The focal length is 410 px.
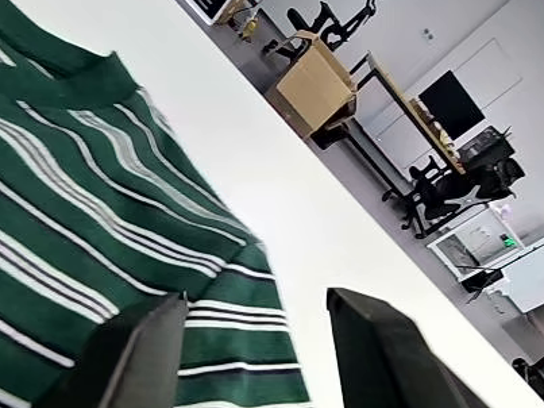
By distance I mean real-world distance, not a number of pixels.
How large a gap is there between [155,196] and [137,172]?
0.018 m

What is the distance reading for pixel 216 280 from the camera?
0.576 ft

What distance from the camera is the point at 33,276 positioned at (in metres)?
0.124

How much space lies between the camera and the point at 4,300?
11.3 centimetres

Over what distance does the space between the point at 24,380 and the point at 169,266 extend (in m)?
0.071

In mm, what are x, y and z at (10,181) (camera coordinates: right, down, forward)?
(-88, -7, 139)

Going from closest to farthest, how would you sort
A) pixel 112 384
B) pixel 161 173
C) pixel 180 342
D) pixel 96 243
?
1. pixel 112 384
2. pixel 180 342
3. pixel 96 243
4. pixel 161 173

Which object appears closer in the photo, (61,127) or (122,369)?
(122,369)

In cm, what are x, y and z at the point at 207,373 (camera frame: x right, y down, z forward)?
(-2.2, 5.8, 13.5)

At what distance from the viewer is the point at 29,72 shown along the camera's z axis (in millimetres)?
204

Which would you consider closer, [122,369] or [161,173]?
[122,369]

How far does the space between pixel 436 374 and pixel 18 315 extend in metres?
0.110

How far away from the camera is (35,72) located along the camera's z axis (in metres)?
0.208

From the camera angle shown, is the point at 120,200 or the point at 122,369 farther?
the point at 120,200

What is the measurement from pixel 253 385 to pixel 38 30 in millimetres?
214

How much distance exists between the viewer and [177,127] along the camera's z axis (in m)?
0.291

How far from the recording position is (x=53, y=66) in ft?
0.738

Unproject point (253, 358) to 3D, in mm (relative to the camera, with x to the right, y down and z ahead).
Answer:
(-8, 61, 157)

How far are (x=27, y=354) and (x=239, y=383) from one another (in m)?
0.068

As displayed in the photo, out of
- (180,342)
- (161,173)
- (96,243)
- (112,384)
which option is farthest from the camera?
(161,173)

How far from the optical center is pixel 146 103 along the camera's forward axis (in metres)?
0.265

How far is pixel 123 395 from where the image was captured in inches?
2.35

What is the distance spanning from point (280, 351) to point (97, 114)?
15.5 cm
